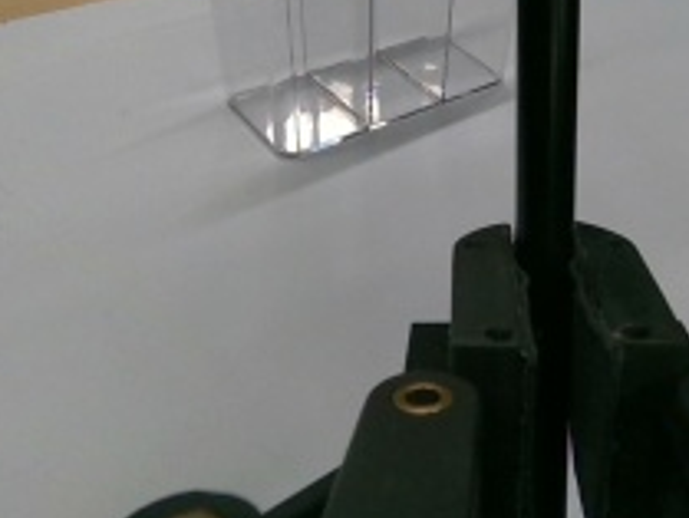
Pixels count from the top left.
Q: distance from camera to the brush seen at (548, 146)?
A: It's 3.1 in away.
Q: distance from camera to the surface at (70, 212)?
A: It's 11.5 in away.
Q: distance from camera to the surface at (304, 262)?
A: It's 10.6 in away.
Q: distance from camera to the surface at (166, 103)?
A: It's 13.5 in away.
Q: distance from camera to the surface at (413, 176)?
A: It's 11.9 in away.
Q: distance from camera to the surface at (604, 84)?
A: It's 14.0 in away.
